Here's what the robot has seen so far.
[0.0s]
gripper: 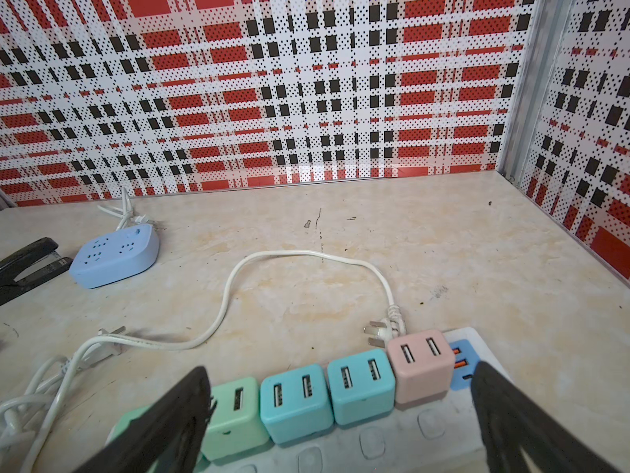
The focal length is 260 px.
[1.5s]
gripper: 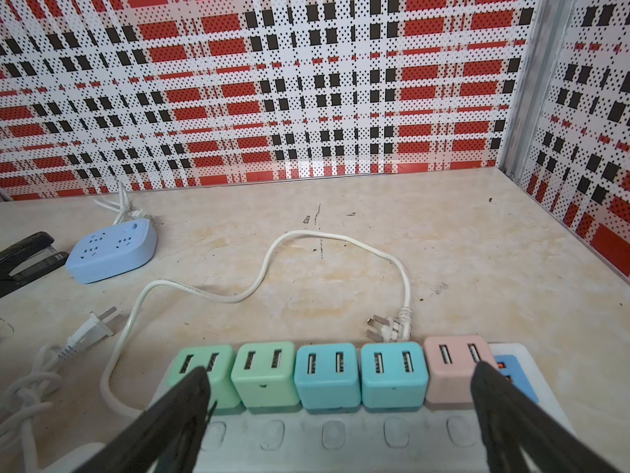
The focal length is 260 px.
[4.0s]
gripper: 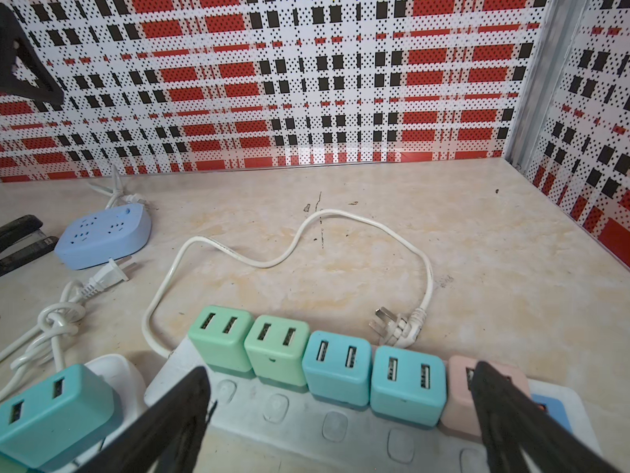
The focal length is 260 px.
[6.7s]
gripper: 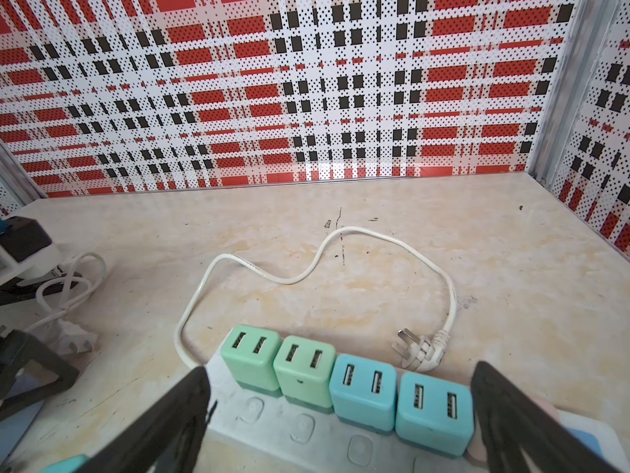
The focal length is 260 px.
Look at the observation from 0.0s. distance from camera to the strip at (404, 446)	6.8 inches
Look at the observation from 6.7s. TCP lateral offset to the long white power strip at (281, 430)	1.5 inches left
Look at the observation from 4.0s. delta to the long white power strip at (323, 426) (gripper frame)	0.3 inches left, 3.8 inches down, 1.5 inches forward
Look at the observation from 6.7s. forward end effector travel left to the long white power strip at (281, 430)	1.8 inches
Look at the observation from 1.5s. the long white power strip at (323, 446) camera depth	7.1 inches
